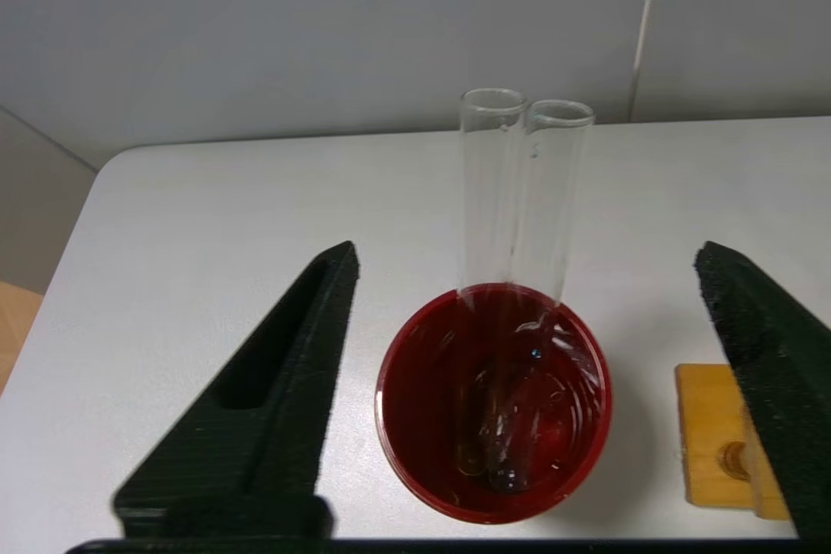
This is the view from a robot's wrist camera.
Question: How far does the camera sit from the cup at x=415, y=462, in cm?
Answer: 18.2

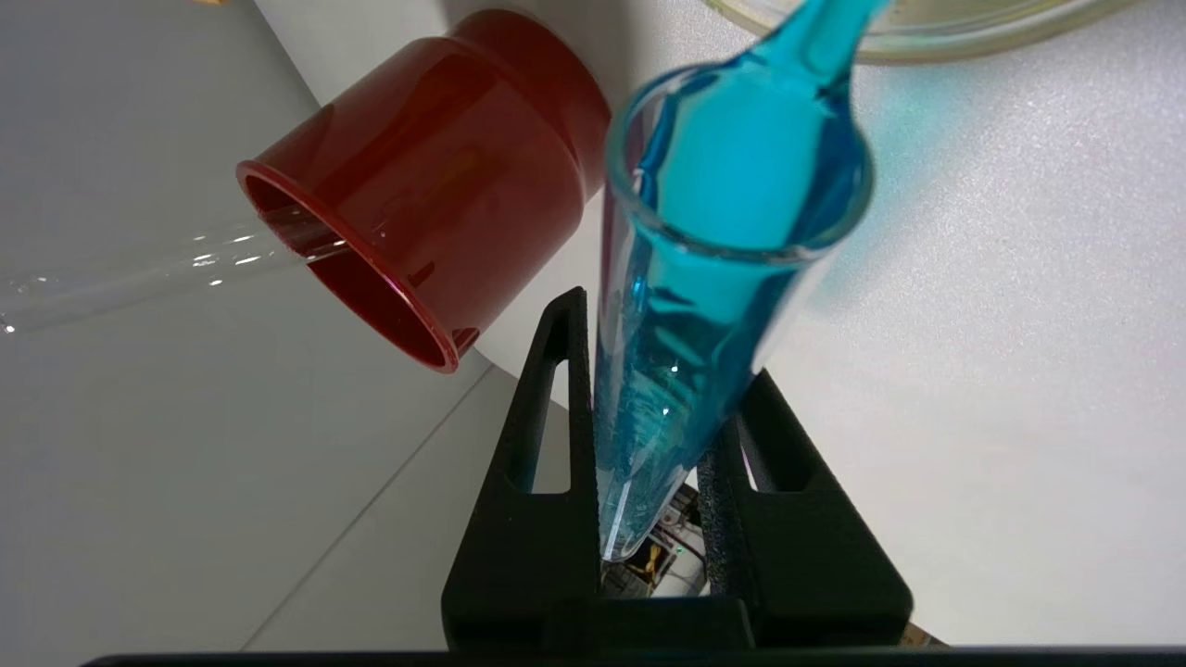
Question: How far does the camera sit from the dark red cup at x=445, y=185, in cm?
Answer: 15.6

